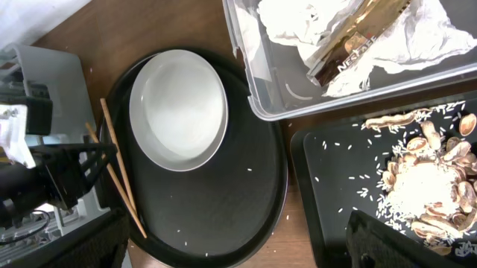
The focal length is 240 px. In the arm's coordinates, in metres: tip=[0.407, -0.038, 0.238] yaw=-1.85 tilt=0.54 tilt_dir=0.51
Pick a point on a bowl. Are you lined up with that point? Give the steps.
Bowl: at (177, 100)
Spot straight below the gripper: (309, 151)
Error right in the picture ≈ -0.207 m
Error up in the picture ≈ 0.069 m
Picture right, in the arm's axes = (cos(yaw), sin(yaw)) = (cos(-1.85), sin(-1.85)) = (-0.276, -0.961)
Picture up, in the arm's axes = (-sin(yaw), cos(yaw)) = (0.961, -0.276)
Move = error right × picture right + error up × picture up = -0.207 × (-0.276, -0.961) + 0.069 × (0.961, -0.276) = (0.123, 0.180) m
Goal = tip + move = (0.407, -0.038) + (0.123, 0.180) = (0.530, 0.142) m
Length of the move = √(0.123² + 0.180²) = 0.218 m
Lined up (within 0.02 m)? 0.218 ≥ 0.02, so no
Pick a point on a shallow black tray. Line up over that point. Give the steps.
Shallow black tray: at (218, 202)
Spot straight below the gripper: (309, 151)
Error right in the picture ≈ -0.135 m
Error up in the picture ≈ -0.090 m
Picture right, in the arm's axes = (cos(yaw), sin(yaw)) = (cos(-1.85), sin(-1.85)) = (-0.276, -0.961)
Picture up, in the arm's axes = (-sin(yaw), cos(yaw)) = (0.961, -0.276)
Move = error right × picture right + error up × picture up = -0.135 × (-0.276, -0.961) + (-0.090) × (0.961, -0.276) = (-0.049, 0.155) m
Goal = tip + move = (0.407, -0.038) + (-0.049, 0.155) = (0.358, 0.117) m
Length of the move = √((-0.049)² + 0.155²) = 0.163 m
Lined up before moving (within 0.02 m)? 0.163 ≥ 0.02, so no
